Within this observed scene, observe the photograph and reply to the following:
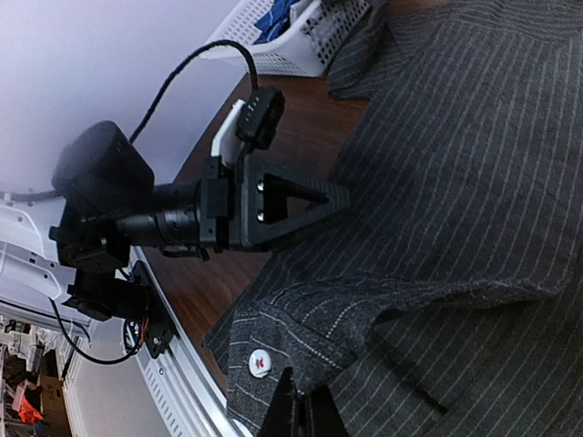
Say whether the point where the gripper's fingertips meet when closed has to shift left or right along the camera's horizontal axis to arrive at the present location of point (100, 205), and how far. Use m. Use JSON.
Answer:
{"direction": "left", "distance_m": 0.148}

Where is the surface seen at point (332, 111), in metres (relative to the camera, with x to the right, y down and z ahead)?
(0.046, -0.133, 0.375)

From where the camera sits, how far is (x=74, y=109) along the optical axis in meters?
0.432

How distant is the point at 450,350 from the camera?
19.3 cm

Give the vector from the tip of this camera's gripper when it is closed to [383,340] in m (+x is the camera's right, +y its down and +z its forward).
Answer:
(0.069, 0.045, 0.137)

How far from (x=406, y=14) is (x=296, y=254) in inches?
14.48

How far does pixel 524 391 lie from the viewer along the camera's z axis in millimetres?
148

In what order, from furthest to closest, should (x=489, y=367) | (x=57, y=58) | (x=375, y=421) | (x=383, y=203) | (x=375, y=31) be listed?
1. (x=57, y=58)
2. (x=375, y=31)
3. (x=383, y=203)
4. (x=375, y=421)
5. (x=489, y=367)

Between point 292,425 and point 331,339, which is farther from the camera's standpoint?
point 331,339

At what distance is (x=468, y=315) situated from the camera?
0.196 m

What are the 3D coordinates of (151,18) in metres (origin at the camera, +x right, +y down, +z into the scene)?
(-0.270, -0.371, 0.452)

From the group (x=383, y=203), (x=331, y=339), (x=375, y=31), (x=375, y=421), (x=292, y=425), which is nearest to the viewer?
(x=292, y=425)

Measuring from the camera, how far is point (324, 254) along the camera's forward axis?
0.296 meters

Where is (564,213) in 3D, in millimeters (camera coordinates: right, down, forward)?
(201, -2, 170)

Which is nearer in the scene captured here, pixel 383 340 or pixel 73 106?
pixel 383 340

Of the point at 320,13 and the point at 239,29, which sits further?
the point at 239,29

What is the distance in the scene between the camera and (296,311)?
0.332 feet

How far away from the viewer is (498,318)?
18.0cm

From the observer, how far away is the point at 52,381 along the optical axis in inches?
69.24

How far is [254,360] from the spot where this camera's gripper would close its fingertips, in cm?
2.2

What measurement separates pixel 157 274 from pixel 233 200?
1.148ft

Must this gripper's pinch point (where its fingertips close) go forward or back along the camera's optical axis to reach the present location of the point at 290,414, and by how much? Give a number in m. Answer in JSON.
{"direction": "back", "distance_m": 0.027}

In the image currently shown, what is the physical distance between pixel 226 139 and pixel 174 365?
31.9 cm

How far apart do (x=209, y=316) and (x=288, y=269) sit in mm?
140

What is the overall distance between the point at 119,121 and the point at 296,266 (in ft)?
1.453

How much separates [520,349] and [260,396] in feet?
0.597

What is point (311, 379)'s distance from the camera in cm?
7.9
